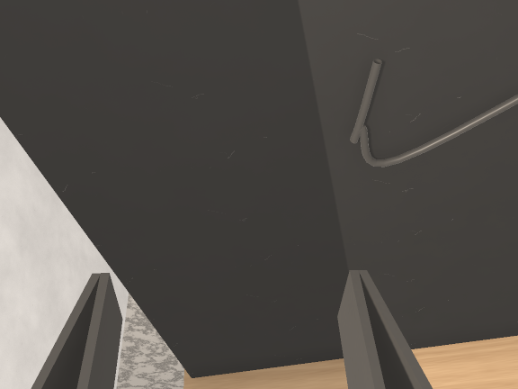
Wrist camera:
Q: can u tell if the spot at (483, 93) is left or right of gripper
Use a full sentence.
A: To reach the spot at (483, 93), the hand has to go right.
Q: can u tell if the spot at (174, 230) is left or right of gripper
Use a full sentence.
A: To reach the spot at (174, 230), the hand has to go left.
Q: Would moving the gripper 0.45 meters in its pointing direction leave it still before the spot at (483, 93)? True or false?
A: False.
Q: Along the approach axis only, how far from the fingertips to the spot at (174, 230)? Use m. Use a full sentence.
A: The forward distance from the fingertips along the gripper's pointing direction to the spot at (174, 230) is 0.281 meters.
